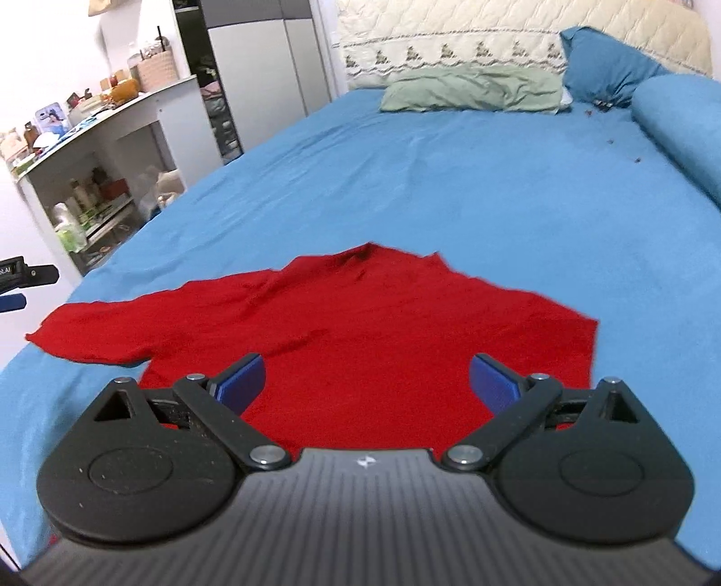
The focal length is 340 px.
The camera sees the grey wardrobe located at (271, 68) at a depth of 119.0 cm.
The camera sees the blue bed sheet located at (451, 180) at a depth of 56.8 cm.
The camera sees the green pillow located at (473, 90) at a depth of 87.7 cm.
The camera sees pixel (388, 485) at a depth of 5.1 cm.
